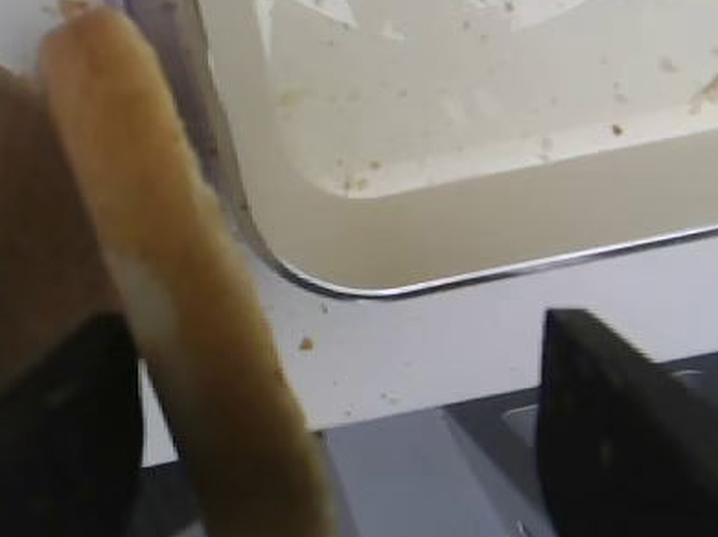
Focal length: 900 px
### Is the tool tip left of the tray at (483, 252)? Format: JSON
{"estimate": true}

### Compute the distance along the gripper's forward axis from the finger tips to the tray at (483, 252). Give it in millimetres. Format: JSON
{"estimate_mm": 66}

